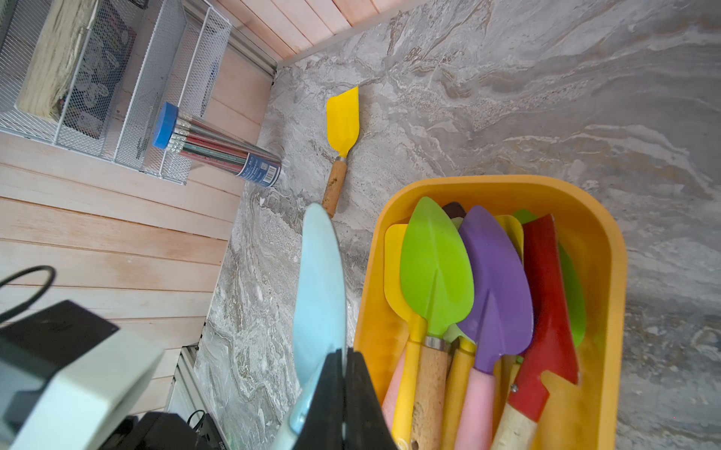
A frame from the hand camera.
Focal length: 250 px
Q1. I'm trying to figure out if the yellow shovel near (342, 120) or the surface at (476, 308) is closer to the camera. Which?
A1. Out of the yellow shovel near (342, 120) and the surface at (476, 308), closest to the camera is the surface at (476, 308).

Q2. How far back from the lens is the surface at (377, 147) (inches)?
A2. The surface at (377, 147) has a depth from the camera of 13.9 inches.

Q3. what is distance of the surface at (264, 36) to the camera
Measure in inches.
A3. The camera's distance to the surface at (264, 36) comes out to 22.1 inches.

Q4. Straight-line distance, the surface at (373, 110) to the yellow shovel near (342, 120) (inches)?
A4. Measured point to point, the surface at (373, 110) and the yellow shovel near (342, 120) are 1.9 inches apart.

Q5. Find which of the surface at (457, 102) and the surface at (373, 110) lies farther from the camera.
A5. For the surface at (457, 102) versus the surface at (373, 110), the deeper object is the surface at (373, 110).

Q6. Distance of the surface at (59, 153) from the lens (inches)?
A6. In this image, the depth of the surface at (59, 153) is roughly 17.9 inches.

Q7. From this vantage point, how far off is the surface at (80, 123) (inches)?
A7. The range from the camera to the surface at (80, 123) is 15.9 inches.

